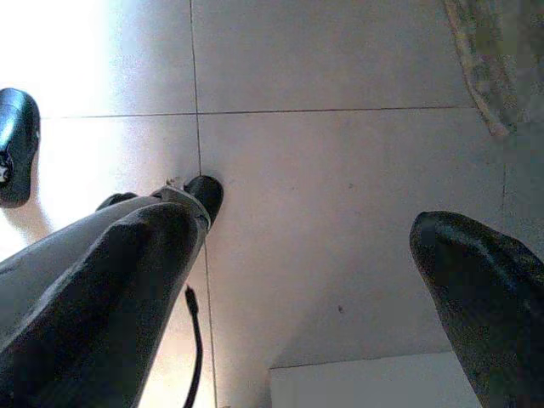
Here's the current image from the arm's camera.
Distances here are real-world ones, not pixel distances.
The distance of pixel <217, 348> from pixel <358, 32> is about 24.9 inches.
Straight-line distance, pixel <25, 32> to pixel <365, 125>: 23.1 inches.
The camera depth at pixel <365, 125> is 24.6 inches.
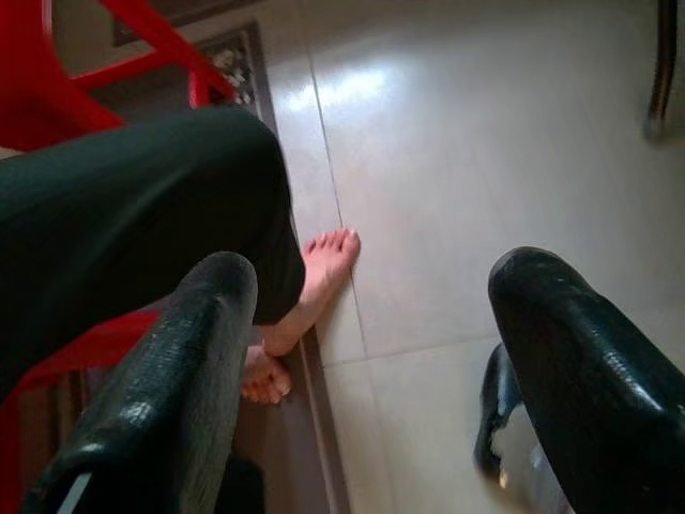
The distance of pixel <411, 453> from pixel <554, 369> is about 25.8 inches.
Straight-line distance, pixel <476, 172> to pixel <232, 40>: 23.3 inches.
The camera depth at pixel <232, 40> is 36.1 inches.
